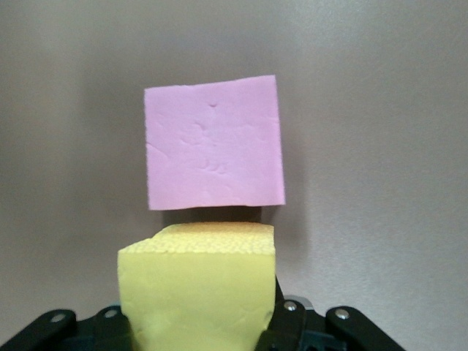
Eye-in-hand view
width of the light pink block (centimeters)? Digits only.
6.4

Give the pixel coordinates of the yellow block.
197,289

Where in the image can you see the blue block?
Not in view

